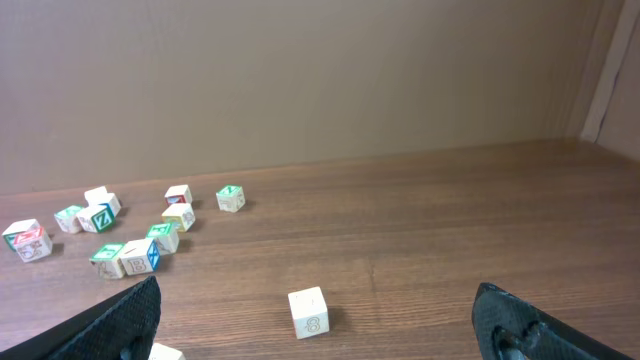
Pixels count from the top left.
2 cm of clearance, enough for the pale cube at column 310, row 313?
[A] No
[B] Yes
A

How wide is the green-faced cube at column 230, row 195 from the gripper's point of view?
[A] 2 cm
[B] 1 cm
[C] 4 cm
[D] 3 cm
C

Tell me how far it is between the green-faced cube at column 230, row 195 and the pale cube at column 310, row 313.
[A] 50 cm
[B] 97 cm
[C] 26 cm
C

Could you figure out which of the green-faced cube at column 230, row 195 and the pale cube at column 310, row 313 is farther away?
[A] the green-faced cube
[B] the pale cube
A

